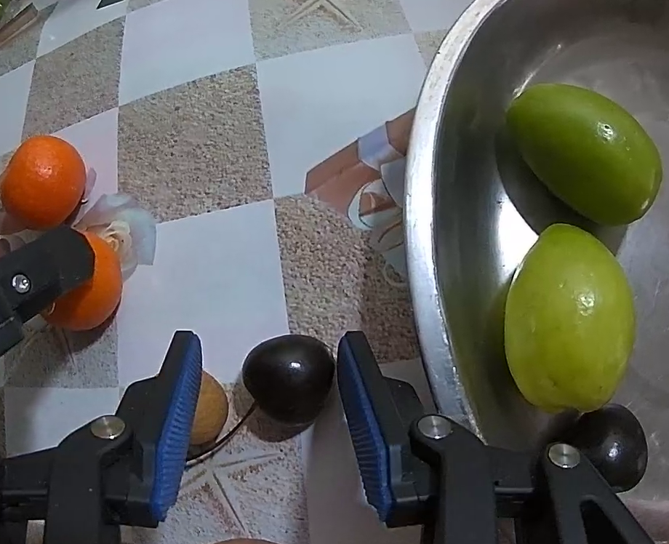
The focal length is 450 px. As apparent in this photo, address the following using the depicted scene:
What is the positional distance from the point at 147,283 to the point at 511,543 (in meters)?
0.159

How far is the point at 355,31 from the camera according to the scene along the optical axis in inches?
6.55

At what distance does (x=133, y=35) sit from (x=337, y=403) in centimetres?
19.4

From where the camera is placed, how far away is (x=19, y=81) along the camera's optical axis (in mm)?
194

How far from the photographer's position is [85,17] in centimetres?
19.6

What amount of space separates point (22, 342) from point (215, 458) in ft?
0.337

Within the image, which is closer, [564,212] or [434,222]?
[434,222]

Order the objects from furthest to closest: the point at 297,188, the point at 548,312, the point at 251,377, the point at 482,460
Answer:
the point at 297,188 > the point at 251,377 > the point at 548,312 > the point at 482,460

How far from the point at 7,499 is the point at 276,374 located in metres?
0.080

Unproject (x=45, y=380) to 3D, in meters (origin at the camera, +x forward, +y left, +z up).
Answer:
(0.153, 0.117, -0.048)

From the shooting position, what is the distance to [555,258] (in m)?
0.110

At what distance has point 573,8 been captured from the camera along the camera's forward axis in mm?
135

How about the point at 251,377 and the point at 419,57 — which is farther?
the point at 419,57

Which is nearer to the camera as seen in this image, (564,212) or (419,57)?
(564,212)

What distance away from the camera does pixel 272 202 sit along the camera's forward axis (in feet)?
0.510

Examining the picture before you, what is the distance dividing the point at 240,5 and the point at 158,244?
0.390ft

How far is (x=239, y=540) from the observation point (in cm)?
13.0

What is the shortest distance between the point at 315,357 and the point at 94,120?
0.494 ft

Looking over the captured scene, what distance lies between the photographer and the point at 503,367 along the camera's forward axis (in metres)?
0.124

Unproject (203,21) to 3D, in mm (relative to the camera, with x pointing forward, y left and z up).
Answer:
(179, 58, 117)

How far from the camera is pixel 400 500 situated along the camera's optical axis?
68 millimetres

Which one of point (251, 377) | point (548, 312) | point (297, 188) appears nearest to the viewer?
point (548, 312)

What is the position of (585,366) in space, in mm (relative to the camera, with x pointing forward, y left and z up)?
(98, -64, -25)
